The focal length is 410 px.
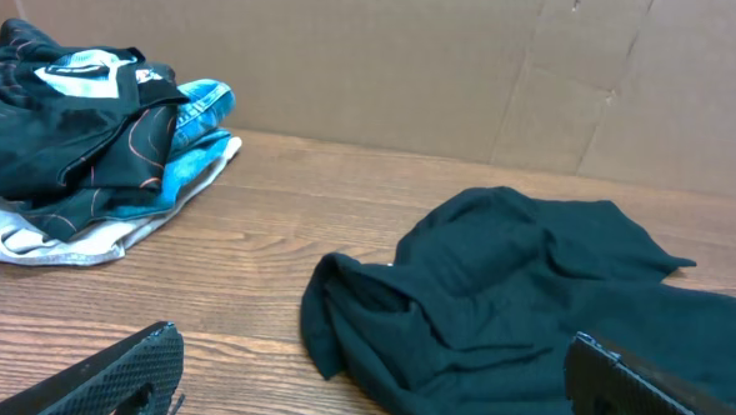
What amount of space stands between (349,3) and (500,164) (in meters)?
0.327

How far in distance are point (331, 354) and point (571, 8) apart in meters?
0.517

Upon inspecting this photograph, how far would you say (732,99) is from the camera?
1.884 feet

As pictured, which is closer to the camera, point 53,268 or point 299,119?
point 53,268

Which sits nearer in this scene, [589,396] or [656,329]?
[589,396]

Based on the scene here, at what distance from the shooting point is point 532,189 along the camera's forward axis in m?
0.574

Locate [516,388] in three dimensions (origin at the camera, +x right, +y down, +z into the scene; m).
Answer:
(0.104, 0.127, 0.282)

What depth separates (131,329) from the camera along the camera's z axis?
28.7 centimetres

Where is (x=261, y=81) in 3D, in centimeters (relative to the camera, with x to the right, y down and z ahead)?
(-15.1, -17.9, 57.8)

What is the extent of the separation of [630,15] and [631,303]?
38.6 cm

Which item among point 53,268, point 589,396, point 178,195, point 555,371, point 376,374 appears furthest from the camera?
point 178,195

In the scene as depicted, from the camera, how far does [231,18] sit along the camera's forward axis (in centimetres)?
53.4

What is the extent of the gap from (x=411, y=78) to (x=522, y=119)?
0.588 ft

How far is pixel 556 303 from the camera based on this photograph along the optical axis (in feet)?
1.213

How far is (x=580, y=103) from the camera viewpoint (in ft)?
1.910

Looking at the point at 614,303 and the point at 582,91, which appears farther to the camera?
the point at 582,91

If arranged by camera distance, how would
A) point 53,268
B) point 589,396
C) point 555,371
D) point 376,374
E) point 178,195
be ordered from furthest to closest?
point 178,195 → point 53,268 → point 555,371 → point 376,374 → point 589,396

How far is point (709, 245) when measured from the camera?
1.665ft

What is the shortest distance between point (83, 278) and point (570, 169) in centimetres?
64.5

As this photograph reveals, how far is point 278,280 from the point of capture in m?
0.348

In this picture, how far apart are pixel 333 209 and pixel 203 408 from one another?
249 millimetres

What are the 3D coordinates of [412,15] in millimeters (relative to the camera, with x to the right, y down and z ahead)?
(59, -251, 524)

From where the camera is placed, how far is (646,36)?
1.740ft
